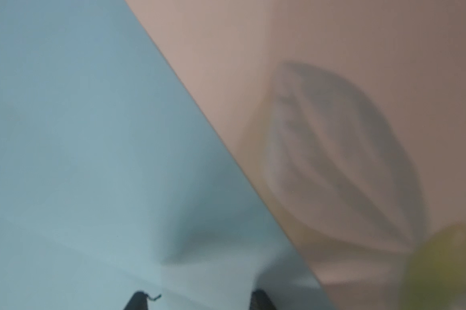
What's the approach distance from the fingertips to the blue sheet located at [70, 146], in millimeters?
about 39 mm
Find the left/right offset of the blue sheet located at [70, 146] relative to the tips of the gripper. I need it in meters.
0.055 m to the left
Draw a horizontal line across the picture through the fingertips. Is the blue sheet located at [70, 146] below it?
no
